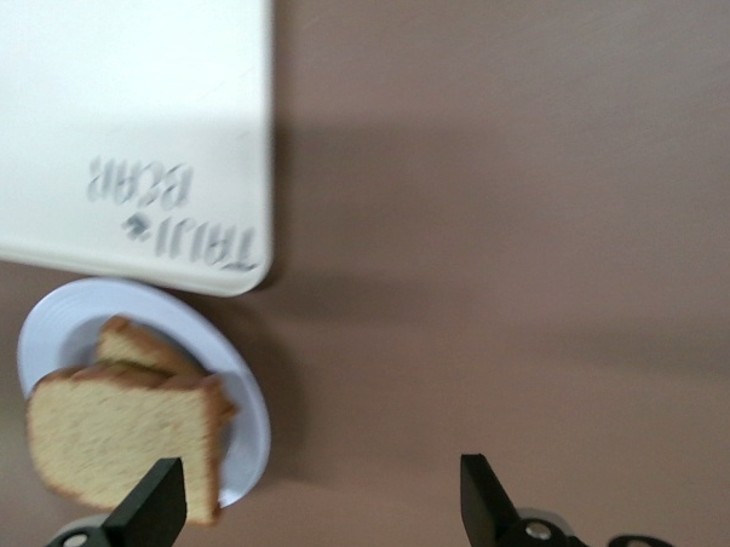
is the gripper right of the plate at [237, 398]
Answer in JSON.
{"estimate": true}

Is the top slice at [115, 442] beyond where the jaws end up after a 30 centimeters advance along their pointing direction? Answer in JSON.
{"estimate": false}

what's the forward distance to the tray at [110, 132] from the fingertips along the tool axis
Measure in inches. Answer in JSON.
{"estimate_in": 6.9}

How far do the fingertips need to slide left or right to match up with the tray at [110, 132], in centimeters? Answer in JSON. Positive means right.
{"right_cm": -15.6}

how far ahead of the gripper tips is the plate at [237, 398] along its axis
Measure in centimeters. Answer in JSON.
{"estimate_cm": 17.7}

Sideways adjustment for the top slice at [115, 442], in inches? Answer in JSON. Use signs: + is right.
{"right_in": -6.3}

